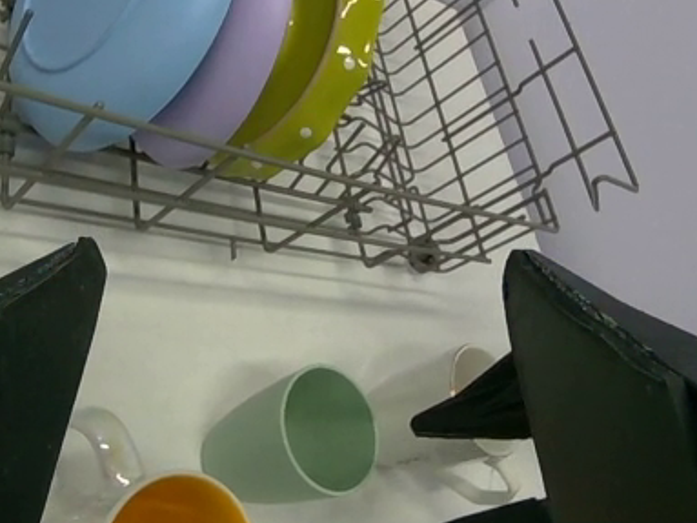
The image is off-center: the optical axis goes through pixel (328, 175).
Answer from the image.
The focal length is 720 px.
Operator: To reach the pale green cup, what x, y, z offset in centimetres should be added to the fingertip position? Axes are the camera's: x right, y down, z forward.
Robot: [-1.5, 14.9, 25.7]
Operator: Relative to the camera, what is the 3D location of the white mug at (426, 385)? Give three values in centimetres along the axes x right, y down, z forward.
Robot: [7.4, 15.7, 53.4]
